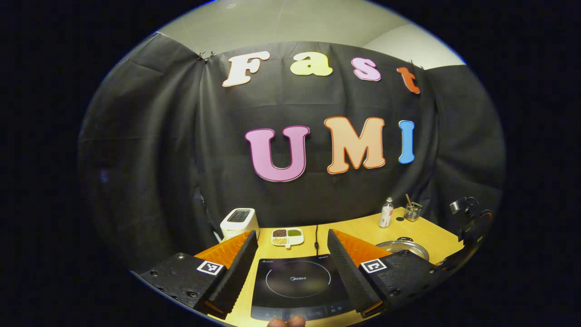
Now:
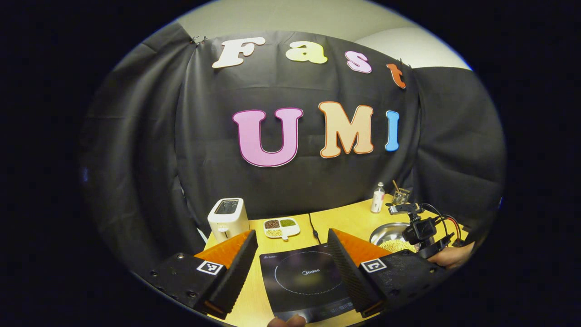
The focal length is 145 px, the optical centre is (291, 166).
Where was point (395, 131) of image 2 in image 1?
[410, 141]
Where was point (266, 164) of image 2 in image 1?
[277, 179]
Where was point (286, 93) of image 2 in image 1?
[293, 110]
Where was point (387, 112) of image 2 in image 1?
[401, 122]
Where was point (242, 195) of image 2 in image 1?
[255, 206]
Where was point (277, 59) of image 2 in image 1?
[283, 75]
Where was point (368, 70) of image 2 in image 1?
[377, 77]
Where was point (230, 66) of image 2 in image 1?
[239, 84]
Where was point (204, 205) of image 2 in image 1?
[220, 213]
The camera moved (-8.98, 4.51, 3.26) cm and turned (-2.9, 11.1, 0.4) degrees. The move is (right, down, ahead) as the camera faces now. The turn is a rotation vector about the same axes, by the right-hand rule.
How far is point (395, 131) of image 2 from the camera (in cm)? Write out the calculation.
In image 1: (410, 141)
Lens distortion: too large to triangulate
Depth ≈ 72.2 cm
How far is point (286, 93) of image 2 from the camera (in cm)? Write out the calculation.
In image 1: (293, 110)
Lens distortion: too large to triangulate
Depth ≈ 56.7 cm
